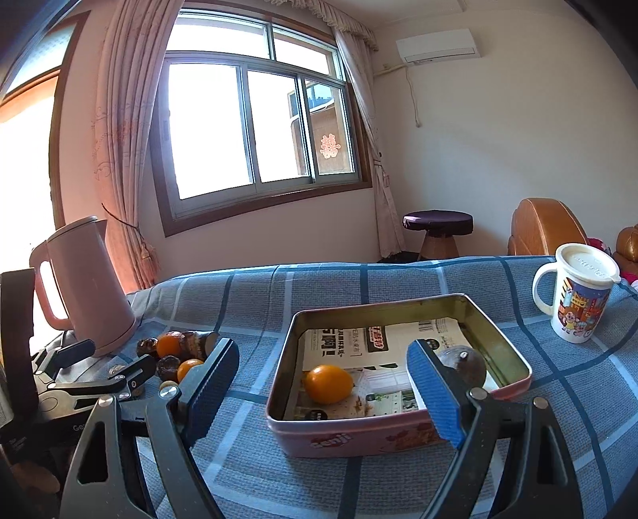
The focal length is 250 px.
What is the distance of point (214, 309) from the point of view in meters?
0.353

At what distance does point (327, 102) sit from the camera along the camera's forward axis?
70.22 inches

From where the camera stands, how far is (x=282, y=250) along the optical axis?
5.099 ft

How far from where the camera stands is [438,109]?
5.702 ft

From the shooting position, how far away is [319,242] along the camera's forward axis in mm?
1801

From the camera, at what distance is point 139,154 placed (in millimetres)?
715

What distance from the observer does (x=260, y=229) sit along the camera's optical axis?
140.4cm

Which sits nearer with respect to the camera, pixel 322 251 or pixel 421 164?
pixel 322 251

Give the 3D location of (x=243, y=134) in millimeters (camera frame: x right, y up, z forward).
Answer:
(-479, 866, 1281)

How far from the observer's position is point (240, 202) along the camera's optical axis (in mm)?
1278

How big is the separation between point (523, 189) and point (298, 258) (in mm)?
2069

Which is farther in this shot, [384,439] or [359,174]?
[359,174]

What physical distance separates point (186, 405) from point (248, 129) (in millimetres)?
1577

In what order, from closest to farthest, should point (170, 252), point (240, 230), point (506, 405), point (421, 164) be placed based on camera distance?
point (506, 405) < point (170, 252) < point (240, 230) < point (421, 164)

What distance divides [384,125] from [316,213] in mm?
1369

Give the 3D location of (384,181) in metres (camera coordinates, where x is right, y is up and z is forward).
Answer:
(0.606, 0.899, 2.180)

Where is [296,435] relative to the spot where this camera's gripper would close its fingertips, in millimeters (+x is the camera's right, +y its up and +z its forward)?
(-18, -68, 6)

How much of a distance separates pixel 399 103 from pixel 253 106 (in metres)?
1.533

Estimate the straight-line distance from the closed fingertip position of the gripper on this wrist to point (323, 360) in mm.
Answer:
137

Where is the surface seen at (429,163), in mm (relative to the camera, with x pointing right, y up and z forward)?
(1053, 1094, 2050)

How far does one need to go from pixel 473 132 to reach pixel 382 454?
8.084 ft

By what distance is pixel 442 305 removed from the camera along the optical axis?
0.261m

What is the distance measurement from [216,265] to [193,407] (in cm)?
126.9

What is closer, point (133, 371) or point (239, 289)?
point (133, 371)

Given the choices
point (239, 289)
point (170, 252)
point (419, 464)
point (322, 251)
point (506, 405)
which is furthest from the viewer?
point (322, 251)

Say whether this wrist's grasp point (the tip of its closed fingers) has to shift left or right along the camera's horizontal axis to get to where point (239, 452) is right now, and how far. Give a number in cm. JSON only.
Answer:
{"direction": "left", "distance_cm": 6.8}

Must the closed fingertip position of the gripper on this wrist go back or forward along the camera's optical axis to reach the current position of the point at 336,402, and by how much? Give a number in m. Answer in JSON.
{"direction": "forward", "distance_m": 0.069}
